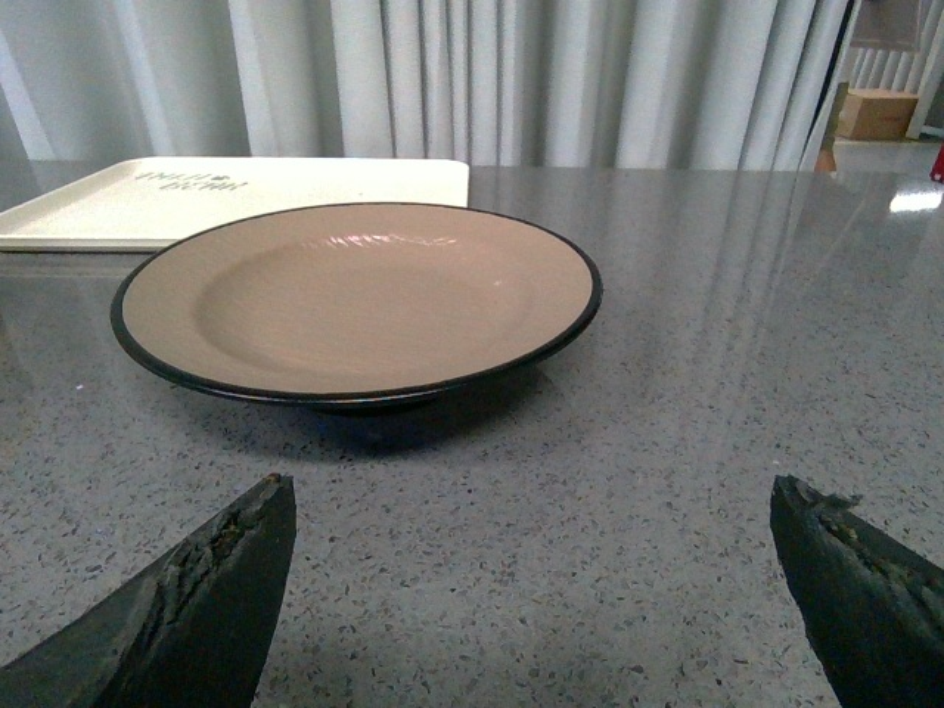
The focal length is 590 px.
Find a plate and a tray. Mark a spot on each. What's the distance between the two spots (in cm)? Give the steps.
Plate: at (342, 306), depth ≈ 31.5 cm
Tray: at (149, 202), depth ≈ 54.6 cm
Gap in the image plane ≈ 26.1 cm
Depth gap = 54.6 - 31.5 = 23.1 cm
Straight-line distance = sqrt(gap in the image plane^2 + depth gap^2) = sqrt(26.1^2 + 23.1^2) = 34.9 cm
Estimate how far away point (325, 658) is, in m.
0.16
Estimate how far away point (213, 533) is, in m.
0.08
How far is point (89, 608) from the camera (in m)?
0.18
